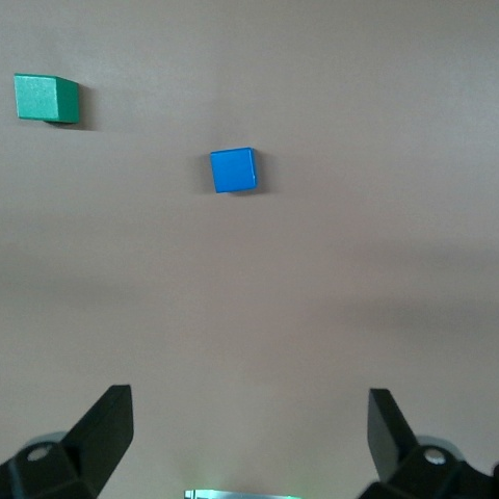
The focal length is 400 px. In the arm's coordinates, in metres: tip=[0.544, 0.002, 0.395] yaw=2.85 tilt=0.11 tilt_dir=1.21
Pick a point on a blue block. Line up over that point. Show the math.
Blue block: pixel (233, 165)
Where the gripper would land: (272, 231)
Gap right in the image ≈ -0.044 m
Gap up in the image ≈ 0.088 m
Image right, in the arm's axes = (cos(yaw), sin(yaw)) = (cos(2.85), sin(2.85)) = (-0.958, 0.287)
Image up, in the arm's axes = (-sin(yaw), cos(yaw)) = (-0.287, -0.958)
Move = gap right × image right + gap up × image up = -0.044 × (-0.958, 0.287) + 0.088 × (-0.287, -0.958) = (0.017, -0.097) m
Goal = tip + move = (0.544, 0.002) + (0.017, -0.097) = (0.561, -0.095) m
Length of the move = √(0.017² + (-0.097)²) = 0.098 m
Lined up before the move (within 0.02 m)? 0.098 ≥ 0.02, so no
